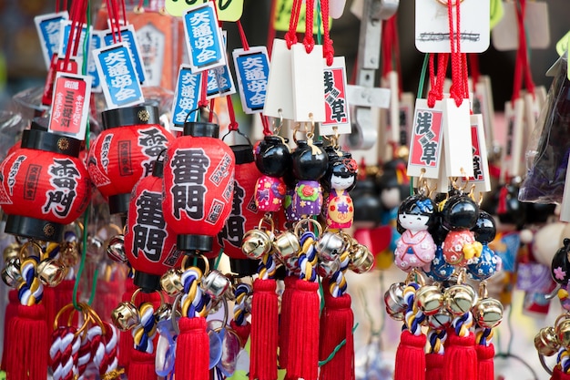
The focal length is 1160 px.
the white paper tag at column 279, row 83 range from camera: 41.6 cm
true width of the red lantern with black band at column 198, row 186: 2.3 cm
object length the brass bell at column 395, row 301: 1.3 cm
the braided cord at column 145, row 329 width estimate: 0.8 cm
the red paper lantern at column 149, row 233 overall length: 4.6 cm
